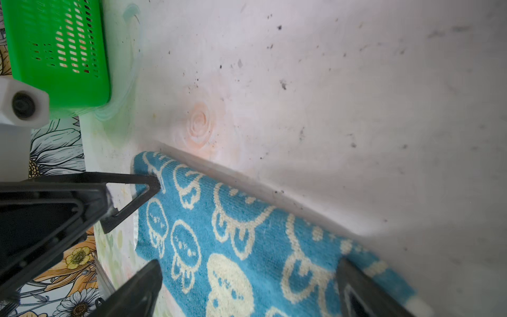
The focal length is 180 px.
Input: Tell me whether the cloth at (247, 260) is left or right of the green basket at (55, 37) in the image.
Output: right
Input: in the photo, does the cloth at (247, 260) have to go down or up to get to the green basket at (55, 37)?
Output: up
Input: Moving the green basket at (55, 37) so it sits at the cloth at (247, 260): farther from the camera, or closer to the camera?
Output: closer
